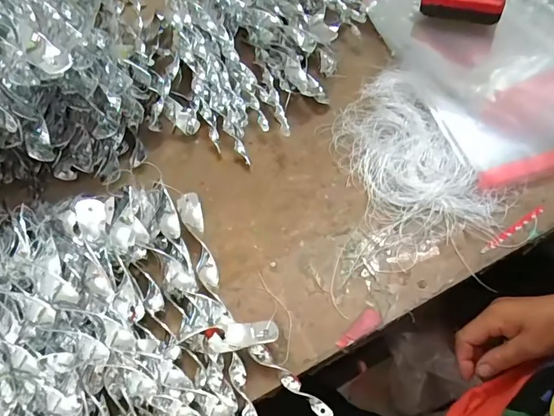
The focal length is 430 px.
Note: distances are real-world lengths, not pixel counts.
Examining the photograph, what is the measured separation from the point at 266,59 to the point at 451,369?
31.32 inches

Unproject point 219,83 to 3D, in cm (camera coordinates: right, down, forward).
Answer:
(-7.5, -16.3, 55.9)

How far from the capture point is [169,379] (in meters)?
0.317

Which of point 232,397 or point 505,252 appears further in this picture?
point 505,252

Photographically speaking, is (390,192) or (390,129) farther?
(390,129)

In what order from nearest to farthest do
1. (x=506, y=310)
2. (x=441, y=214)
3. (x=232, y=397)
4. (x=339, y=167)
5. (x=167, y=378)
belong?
(x=167, y=378) < (x=232, y=397) < (x=506, y=310) < (x=441, y=214) < (x=339, y=167)

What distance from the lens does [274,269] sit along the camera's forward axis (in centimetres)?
43.6

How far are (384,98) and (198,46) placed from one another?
0.871 ft

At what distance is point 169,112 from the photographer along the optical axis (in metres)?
0.543

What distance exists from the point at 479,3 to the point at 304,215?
17.59 inches

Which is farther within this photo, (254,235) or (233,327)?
(254,235)

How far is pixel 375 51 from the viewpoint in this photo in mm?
660

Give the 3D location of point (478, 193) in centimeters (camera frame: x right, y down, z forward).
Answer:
(22.8, -1.7, 47.4)

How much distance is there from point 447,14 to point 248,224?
473 mm

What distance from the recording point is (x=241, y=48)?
68.1 centimetres

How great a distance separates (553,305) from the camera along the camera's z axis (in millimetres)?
383

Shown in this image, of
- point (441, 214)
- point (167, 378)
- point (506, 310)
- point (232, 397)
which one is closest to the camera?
point (167, 378)

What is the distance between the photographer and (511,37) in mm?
660

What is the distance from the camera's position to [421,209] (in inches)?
18.30

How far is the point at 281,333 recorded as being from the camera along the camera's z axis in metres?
0.392

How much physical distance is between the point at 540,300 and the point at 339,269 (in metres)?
0.191

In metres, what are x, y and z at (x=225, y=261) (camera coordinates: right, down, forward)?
(-0.054, 0.056, 0.449)

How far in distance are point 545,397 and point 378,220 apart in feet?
0.707
